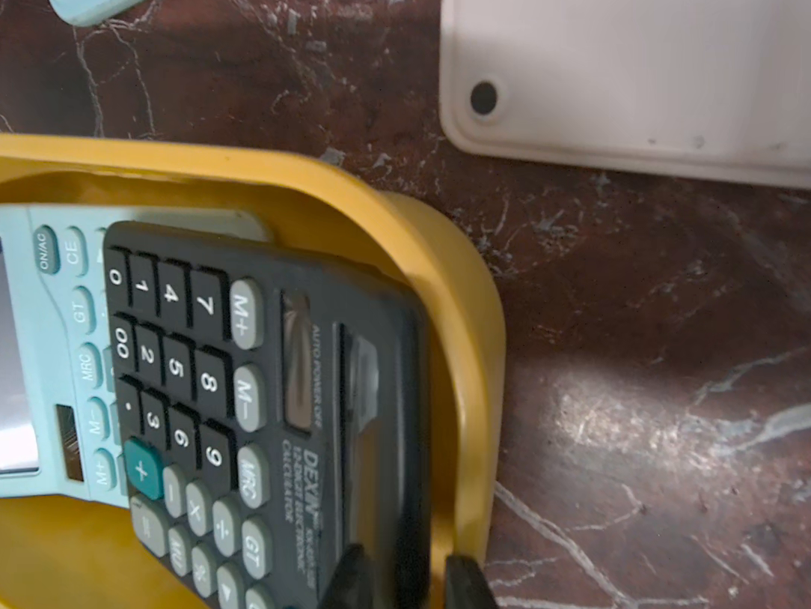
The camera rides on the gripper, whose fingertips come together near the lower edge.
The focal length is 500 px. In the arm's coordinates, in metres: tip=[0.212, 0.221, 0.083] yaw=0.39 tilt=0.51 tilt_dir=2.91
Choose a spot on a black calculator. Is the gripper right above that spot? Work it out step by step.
Black calculator: pixel (270, 344)
Going straight down, the gripper lands at: (408, 583)
Error right in the image ≈ -0.046 m
Error up in the image ≈ 0.034 m
Image right, in the arm's axes = (cos(yaw), sin(yaw)) = (cos(0.39), sin(0.39)) = (0.925, 0.380)
Image up, in the arm's axes = (-sin(yaw), cos(yaw)) = (-0.380, 0.925)
Move = error right × image right + error up × image up = -0.046 × (0.925, 0.380) + 0.034 × (-0.380, 0.925) = (-0.055, 0.014) m
Target = tip + move = (0.212, 0.221) + (-0.055, 0.014) = (0.157, 0.235) m
Distance to move = √((-0.055)² + 0.014²) = 0.057 m
Lined up (within 0.02 m)? 0.057 ≥ 0.02, so no
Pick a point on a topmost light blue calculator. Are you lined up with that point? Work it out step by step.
Topmost light blue calculator: pixel (10, 260)
Going straight down, the gripper lands at: (408, 583)
Error right in the image ≈ -0.185 m
Error up in the image ≈ 0.044 m
Image right, in the arm's axes = (cos(yaw), sin(yaw)) = (cos(0.39), sin(0.39)) = (0.925, 0.380)
Image up, in the arm's axes = (-sin(yaw), cos(yaw)) = (-0.380, 0.925)
Move = error right × image right + error up × image up = -0.185 × (0.925, 0.380) + 0.044 × (-0.380, 0.925) = (-0.188, -0.030) m
Target = tip + move = (0.212, 0.221) + (-0.188, -0.030) = (0.024, 0.191) m
Distance to move = √((-0.188)² + (-0.030)²) = 0.190 m
Lined up (within 0.02 m)? 0.190 ≥ 0.02, so no
